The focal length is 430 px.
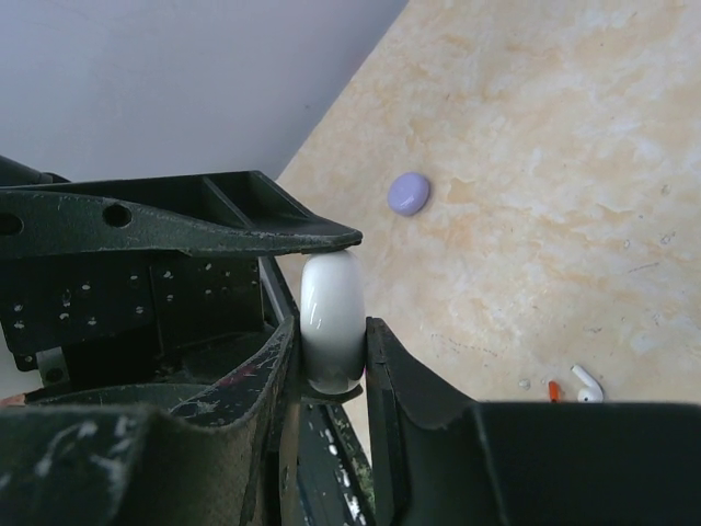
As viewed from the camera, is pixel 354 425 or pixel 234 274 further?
pixel 354 425

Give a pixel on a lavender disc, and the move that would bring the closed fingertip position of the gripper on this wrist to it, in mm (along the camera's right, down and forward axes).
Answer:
(409,194), offset (67, -98, 313)

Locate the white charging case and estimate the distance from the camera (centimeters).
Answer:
(332, 307), 12.5 centimeters

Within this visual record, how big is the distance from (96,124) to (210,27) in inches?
8.64

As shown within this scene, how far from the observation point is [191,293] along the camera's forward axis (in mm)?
189

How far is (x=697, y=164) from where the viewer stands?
302 millimetres

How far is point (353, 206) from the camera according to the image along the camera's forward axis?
55.4 cm

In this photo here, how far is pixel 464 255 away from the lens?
0.411m

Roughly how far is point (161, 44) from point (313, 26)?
0.227 metres

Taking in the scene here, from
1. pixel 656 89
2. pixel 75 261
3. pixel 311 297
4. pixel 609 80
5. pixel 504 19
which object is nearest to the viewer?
pixel 311 297

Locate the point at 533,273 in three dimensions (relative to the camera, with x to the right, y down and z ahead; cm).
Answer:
(15.4, 0.6, 35.8)

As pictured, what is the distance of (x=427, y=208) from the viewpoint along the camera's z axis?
0.465 meters

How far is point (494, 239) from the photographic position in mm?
396

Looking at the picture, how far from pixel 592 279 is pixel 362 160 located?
0.336 metres

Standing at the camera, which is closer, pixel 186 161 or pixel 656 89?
pixel 656 89

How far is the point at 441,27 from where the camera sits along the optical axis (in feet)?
1.816

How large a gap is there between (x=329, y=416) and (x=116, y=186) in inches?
14.56

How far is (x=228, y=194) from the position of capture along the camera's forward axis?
0.591 ft

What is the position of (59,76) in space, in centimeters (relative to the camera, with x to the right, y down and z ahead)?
(-39.3, -25.7, 57.4)
